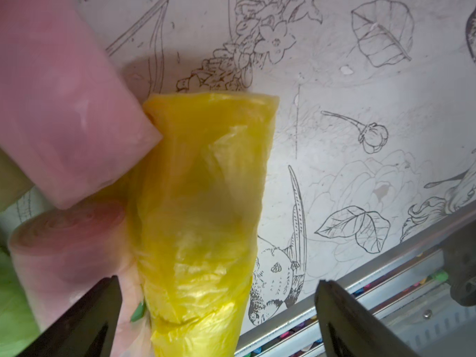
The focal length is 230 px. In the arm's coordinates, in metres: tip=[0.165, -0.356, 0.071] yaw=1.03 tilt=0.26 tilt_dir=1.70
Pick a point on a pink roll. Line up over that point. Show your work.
Pink roll: at (22, 81)
Spot straight below the gripper: (214, 270)
Gap right in the picture ≈ -0.060 m
Gap up in the picture ≈ 0.077 m
Picture right, in the arm's axes = (cos(yaw), sin(yaw)) = (cos(1.03), sin(1.03)) = (0.515, 0.857)
Picture up, in the arm's axes = (-sin(yaw), cos(yaw)) = (-0.857, 0.515)
Move = gap right × picture right + gap up × picture up = -0.060 × (0.515, 0.857) + 0.077 × (-0.857, 0.515) = (-0.097, -0.012) m
Target = tip + move = (0.165, -0.356) + (-0.097, -0.012) = (0.068, -0.368) m
Length of the move = √((-0.097)² + (-0.012)²) = 0.098 m
Lined up already (within 0.02 m)? 0.098 ≥ 0.02, so no
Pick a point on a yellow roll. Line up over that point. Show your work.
Yellow roll: at (203, 191)
Spot straight below the gripper: (214, 270)
Gap right in the picture ≈ -0.004 m
Gap up in the picture ≈ 0.036 m
Picture right, in the arm's axes = (cos(yaw), sin(yaw)) = (cos(1.03), sin(1.03)) = (0.515, 0.857)
Picture up, in the arm's axes = (-sin(yaw), cos(yaw)) = (-0.857, 0.515)
Move = gap right × picture right + gap up × picture up = -0.004 × (0.515, 0.857) + 0.036 × (-0.857, 0.515) = (-0.033, 0.015) m
Target = tip + move = (0.165, -0.356) + (-0.033, 0.015) = (0.132, -0.341) m
Length of the move = √((-0.033)² + 0.015²) = 0.036 m
Lined up already (within 0.02 m)? 0.036 ≥ 0.02, so no
